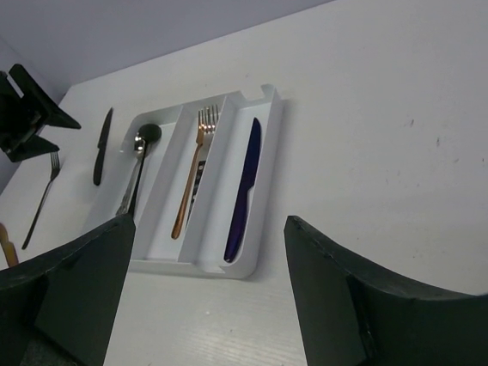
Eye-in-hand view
Distance from the claw tips to the black spoon is estimated at 442 millimetres.
Distance from the fingertips to the copper fork at 208,116: 393 millimetres.
To grasp the white cutlery tray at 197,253, the jaws have to slide left.
The white cutlery tray has a depth from the camera of 395 millimetres.
